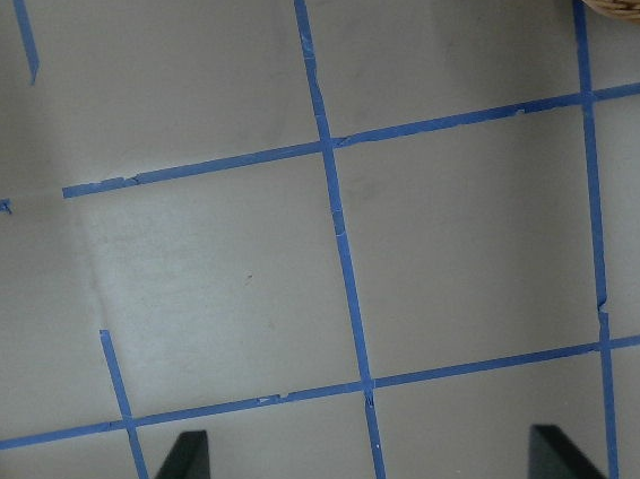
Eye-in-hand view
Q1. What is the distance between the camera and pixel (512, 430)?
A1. ~528 mm

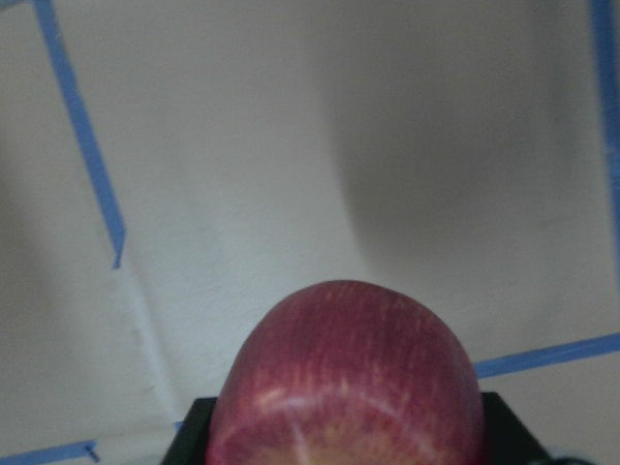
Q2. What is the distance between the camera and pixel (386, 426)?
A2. ~109 mm

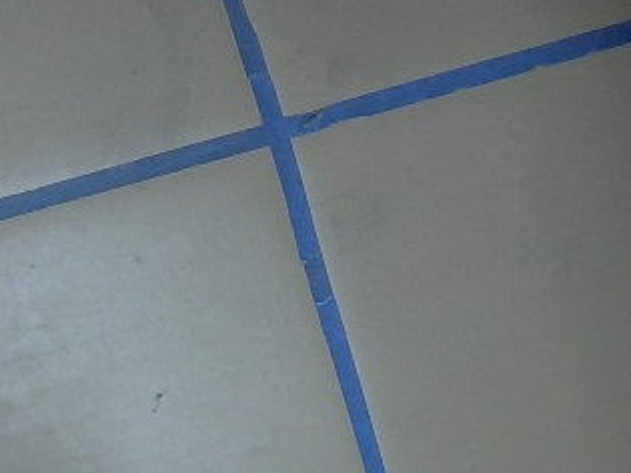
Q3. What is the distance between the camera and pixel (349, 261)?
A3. ~441 mm

